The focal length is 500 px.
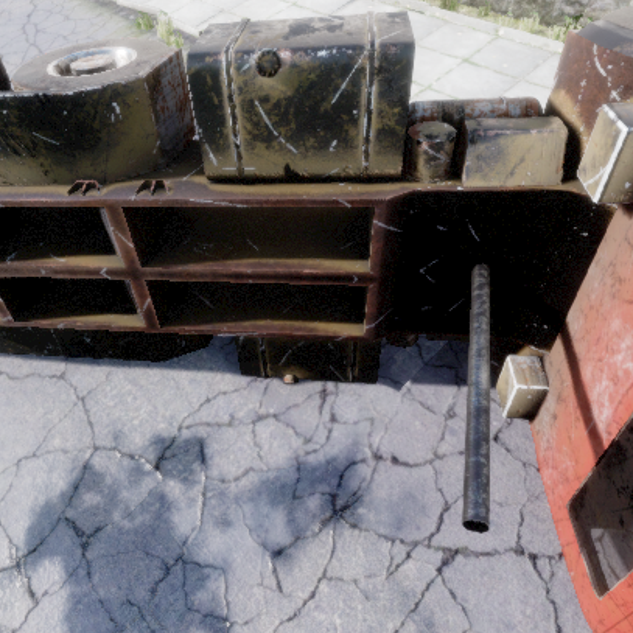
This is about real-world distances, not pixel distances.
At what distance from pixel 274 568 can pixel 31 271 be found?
3.22 meters

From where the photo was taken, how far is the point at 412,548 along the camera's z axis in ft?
13.8

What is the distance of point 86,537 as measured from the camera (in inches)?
166

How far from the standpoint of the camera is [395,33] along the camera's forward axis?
3.06 metres

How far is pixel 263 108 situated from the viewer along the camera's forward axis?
3.16 metres

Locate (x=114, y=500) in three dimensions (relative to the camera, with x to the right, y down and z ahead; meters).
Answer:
(-1.87, 1.68, 4.40)

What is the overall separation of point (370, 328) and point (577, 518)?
2078 mm

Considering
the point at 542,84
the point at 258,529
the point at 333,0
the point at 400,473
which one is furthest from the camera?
the point at 333,0

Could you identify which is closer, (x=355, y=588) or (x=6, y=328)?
(x=355, y=588)

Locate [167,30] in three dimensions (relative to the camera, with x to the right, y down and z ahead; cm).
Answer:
(-302, -572, 952)

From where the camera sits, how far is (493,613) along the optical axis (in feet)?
13.0

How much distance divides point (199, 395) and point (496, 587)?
9.88 ft

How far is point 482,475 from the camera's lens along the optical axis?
8.72ft

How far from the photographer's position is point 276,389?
5.05 metres

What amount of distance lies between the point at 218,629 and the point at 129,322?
263 centimetres

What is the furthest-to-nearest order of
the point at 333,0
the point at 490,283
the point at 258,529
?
1. the point at 333,0
2. the point at 258,529
3. the point at 490,283

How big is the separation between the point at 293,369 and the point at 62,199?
8.61ft

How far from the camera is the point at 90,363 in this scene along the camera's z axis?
5.24m

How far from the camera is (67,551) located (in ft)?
13.6

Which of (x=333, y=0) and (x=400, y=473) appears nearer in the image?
(x=400, y=473)

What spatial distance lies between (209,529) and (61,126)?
136 inches

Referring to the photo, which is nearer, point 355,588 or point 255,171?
point 255,171

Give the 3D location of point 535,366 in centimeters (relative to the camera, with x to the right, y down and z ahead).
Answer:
(176, 40, 435)
